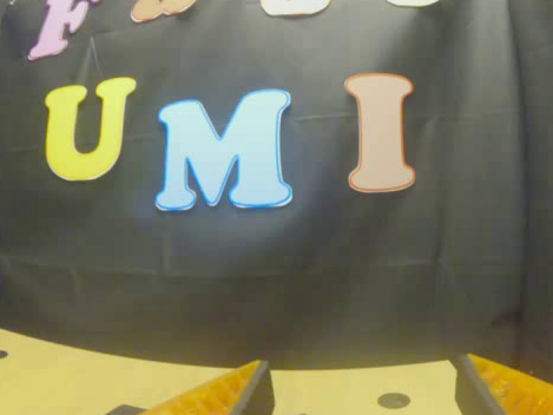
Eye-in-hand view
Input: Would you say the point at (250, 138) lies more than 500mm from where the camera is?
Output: yes
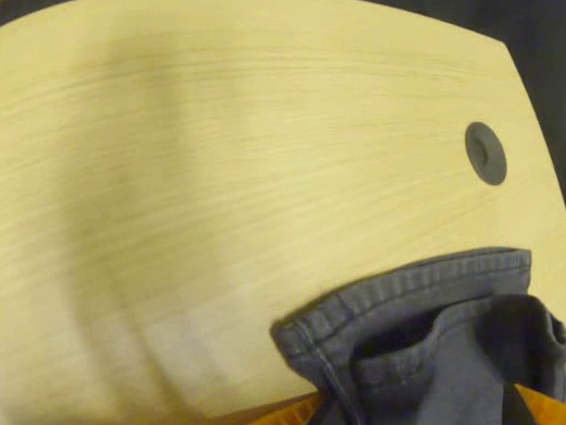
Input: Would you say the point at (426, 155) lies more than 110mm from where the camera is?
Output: yes
